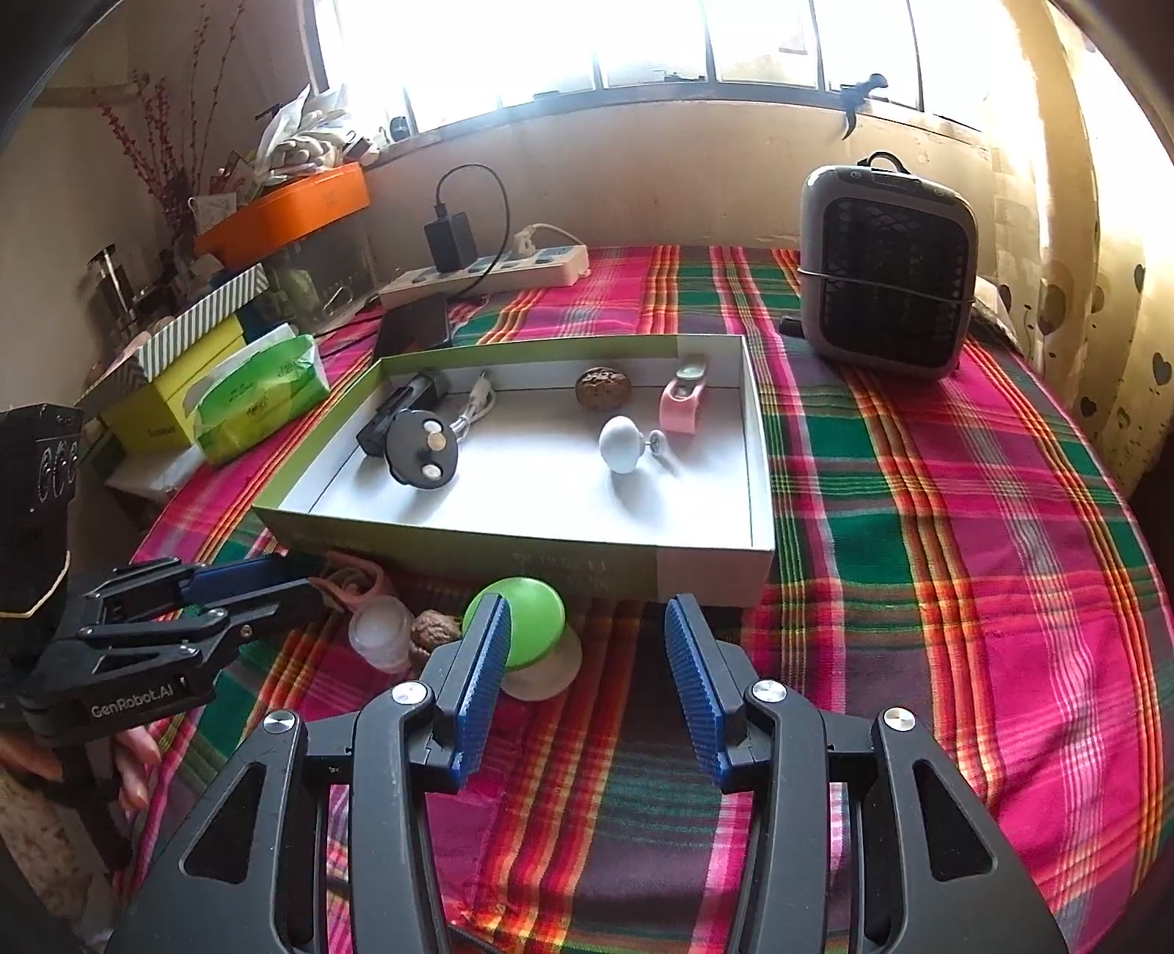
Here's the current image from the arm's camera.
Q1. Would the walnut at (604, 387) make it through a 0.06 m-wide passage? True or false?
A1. True.

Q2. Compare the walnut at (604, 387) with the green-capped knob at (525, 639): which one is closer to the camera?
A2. The green-capped knob.

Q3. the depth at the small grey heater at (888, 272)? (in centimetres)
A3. 19.5 cm.

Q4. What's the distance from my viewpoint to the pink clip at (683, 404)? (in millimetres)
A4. 212 mm.

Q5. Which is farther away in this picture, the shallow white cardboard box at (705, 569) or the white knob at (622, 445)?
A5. The white knob.

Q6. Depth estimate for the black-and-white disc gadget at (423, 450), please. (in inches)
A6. 8.7 in.

